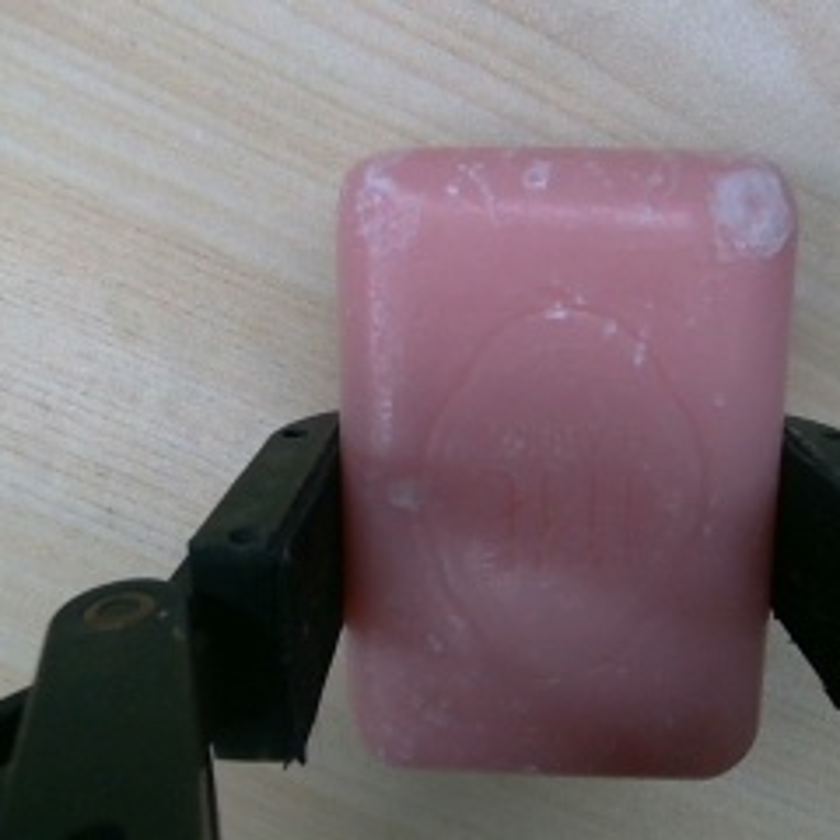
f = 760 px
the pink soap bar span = 68 millimeters
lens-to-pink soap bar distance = 79 millimeters
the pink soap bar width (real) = 47 millimeters
